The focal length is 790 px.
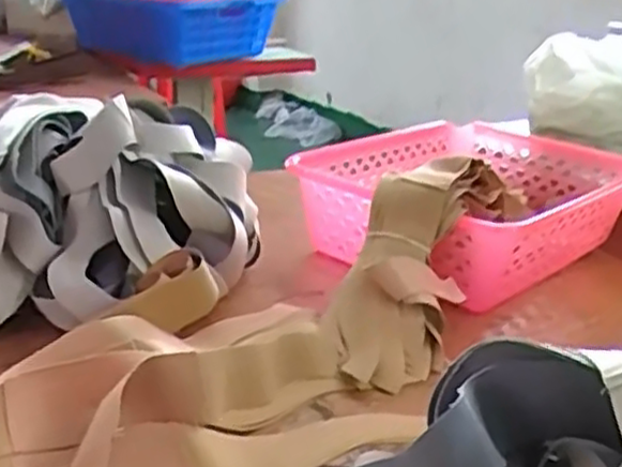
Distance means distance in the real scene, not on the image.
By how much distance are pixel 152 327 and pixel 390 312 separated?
8.50 inches

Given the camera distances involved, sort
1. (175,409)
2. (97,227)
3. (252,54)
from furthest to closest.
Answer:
(252,54) → (97,227) → (175,409)

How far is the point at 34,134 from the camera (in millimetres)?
833

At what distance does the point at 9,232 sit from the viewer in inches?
29.46

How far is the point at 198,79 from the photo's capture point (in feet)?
6.287

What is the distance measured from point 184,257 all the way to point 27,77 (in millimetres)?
1135

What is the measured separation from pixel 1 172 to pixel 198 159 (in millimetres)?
185

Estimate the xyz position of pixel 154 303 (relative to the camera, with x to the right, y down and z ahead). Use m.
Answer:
(-0.137, 0.061, 0.694)

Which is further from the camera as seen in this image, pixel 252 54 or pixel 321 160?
pixel 252 54

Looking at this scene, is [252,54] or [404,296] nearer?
[404,296]

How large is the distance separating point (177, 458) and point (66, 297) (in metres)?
0.223

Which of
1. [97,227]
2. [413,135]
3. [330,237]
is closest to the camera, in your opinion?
[97,227]

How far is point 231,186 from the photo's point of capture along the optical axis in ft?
2.707

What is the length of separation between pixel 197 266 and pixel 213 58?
1157mm

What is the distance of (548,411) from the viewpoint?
0.519m

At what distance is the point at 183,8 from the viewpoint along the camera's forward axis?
162.6cm

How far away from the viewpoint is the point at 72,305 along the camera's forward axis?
2.368 feet

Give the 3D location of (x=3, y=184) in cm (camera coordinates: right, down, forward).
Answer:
(-28.0, -4.4, 73.0)

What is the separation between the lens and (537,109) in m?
1.149

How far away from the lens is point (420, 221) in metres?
0.783

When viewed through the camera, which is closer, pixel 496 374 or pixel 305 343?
pixel 496 374

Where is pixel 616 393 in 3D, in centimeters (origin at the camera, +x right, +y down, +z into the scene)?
(17.0, 8.9, 43.2)

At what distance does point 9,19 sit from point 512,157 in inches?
55.17
